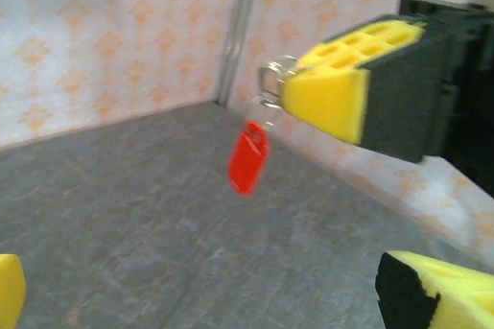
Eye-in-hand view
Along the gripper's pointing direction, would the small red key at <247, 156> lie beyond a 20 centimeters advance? no
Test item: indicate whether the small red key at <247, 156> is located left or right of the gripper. right
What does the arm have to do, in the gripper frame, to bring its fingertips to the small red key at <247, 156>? 2.5 centimeters right, 2.6 centimeters down, 10.4 centimeters forward
